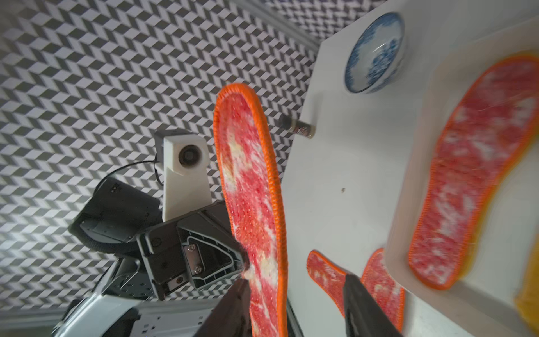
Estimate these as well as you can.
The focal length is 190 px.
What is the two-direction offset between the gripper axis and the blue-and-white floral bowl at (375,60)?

right by 17.2 centimeters; up by 11.2 centimeters

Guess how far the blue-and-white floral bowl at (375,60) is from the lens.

35.4 centimeters

